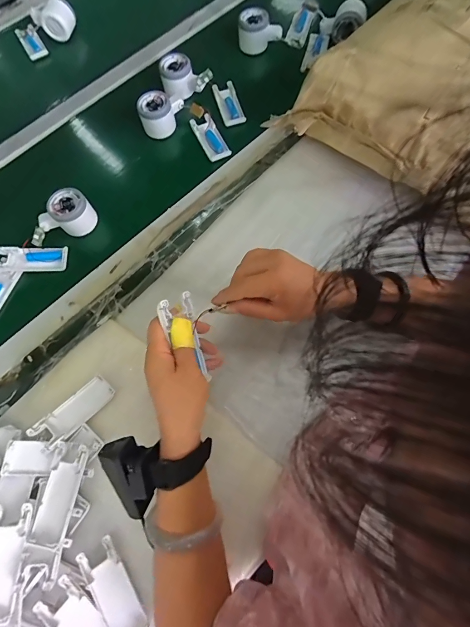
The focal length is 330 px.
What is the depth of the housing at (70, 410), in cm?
41.4
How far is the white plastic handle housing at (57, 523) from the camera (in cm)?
37.2
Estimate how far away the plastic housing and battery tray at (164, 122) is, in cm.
58.5
